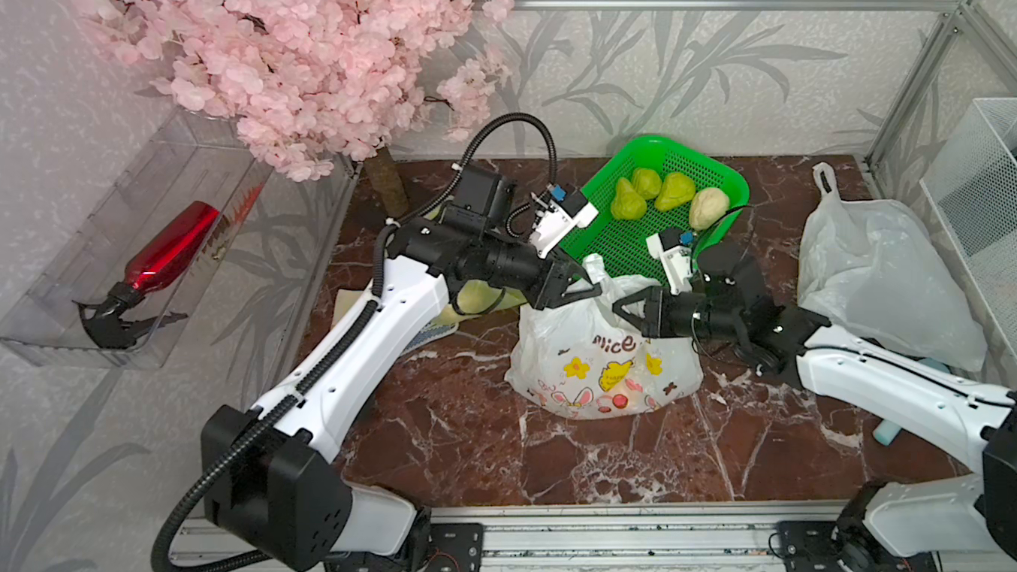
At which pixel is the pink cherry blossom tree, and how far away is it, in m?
(321, 18), 0.732 m
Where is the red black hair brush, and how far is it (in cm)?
(107, 321), 59.6 cm
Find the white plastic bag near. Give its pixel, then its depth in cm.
(880, 260), 98.1 cm
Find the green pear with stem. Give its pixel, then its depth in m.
(626, 205), 1.071 m
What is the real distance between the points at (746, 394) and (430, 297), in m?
0.595
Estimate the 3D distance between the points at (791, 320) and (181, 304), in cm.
69.9
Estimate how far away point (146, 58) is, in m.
0.640
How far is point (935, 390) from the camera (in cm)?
48.7
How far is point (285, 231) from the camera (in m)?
1.041
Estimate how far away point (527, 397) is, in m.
0.884
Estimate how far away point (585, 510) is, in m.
0.798
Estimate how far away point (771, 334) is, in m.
0.613
